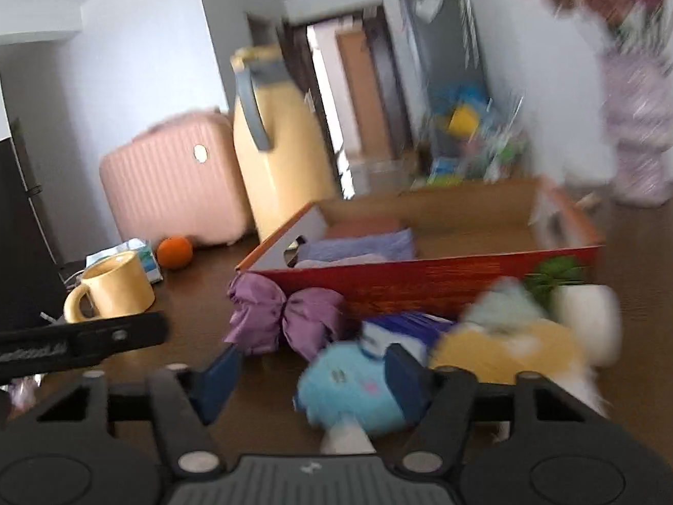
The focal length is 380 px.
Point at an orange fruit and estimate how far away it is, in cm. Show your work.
Pixel: (174, 253)
Opposite edges: (170, 236), (178, 269)
Apparent span = sqrt((178 - 170)**2 + (269 - 236)**2) = 34 px
Actual span ~ 5.7 cm
Depth = focal length * actual span / apparent span = 380 * 5.7 / 34 = 63.7 cm
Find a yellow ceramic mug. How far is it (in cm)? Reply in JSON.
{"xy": [112, 287], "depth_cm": 45.9}
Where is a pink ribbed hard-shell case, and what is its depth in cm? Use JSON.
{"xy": [174, 198], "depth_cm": 64.1}
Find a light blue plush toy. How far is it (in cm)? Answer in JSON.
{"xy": [352, 387], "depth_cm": 22.4}
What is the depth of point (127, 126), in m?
2.914
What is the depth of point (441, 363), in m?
0.215
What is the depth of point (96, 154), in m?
3.122
